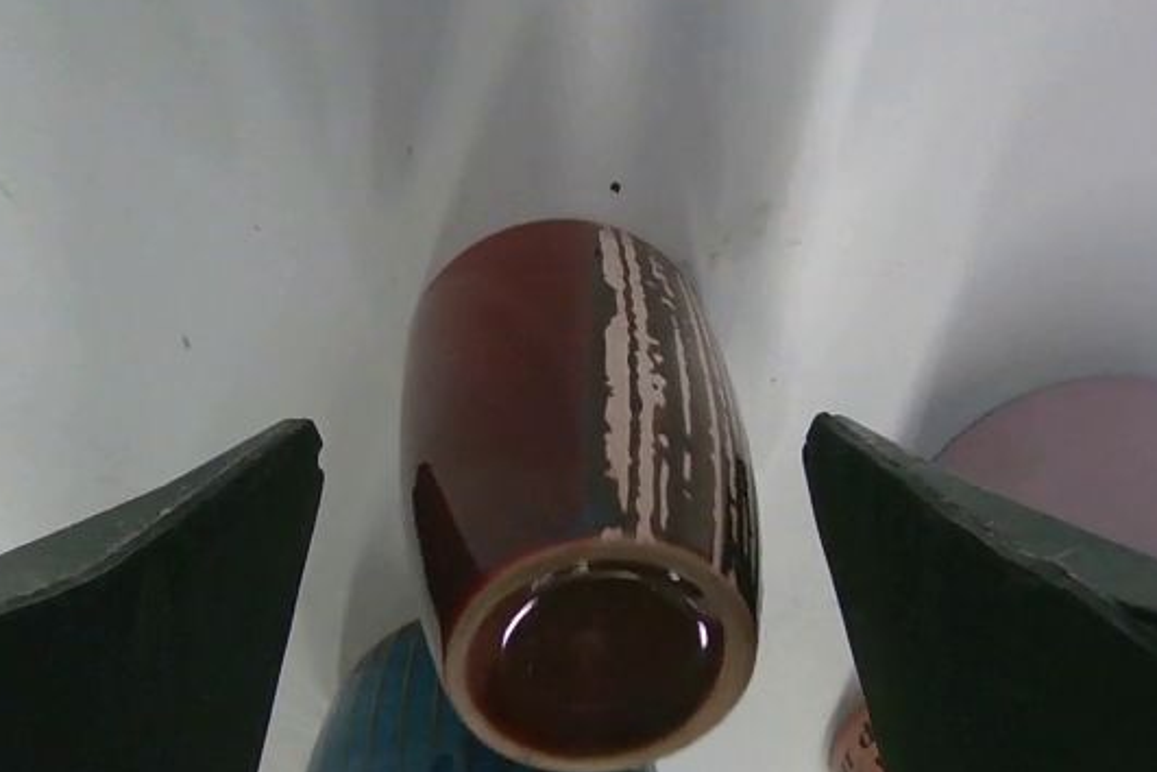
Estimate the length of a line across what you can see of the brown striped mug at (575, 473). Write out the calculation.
Actual span ≈ 9.7 cm
Edge pixels: (534, 223), (624, 767)
Span in pixels = √((624 - 534)² + (767 - 223)²) = 551 px
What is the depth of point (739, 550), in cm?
11.5
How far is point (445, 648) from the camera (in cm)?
10.9
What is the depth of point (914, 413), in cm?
19.9
